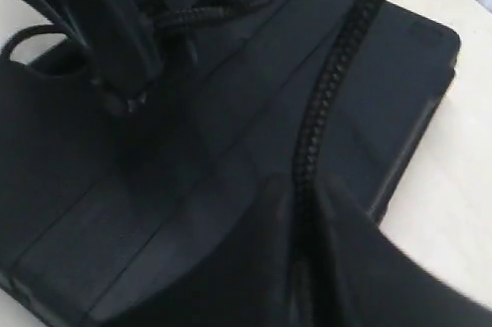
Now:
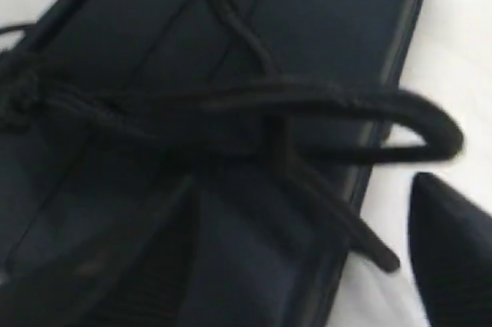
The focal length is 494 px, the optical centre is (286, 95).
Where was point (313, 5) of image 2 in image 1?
[340, 96]
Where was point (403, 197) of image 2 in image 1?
hidden
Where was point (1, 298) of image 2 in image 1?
on the gripper
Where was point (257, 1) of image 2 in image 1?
[291, 78]
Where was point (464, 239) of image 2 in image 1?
on the gripper
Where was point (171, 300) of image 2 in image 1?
on the gripper
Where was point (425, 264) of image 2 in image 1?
on the gripper
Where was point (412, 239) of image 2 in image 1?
on the gripper
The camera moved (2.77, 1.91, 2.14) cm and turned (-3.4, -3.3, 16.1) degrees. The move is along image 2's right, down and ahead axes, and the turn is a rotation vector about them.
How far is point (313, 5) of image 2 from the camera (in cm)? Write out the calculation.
Same point in image 1: (340, 96)
Lens distortion: small
With the camera's turn undone = (340, 96) rotated by (3.4, 3.3, -16.1) degrees = (363, 48)
Parallax in x = 363 − 313 = 50 px
Pixels from centre = 363 − 286 = 77 px
Depth = (focal length × move right − pixels from centre × move ahead) / parallax = (494 × 2.77 − 77 × 2.14) / 50 = (1368.38 − 164.78) / 50 = 1203.6 / 50 = 24.1 cm
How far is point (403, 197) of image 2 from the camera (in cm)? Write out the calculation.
Same point in image 1: hidden, so can't triangulate
Depth by eye ≈ 24.1 cm
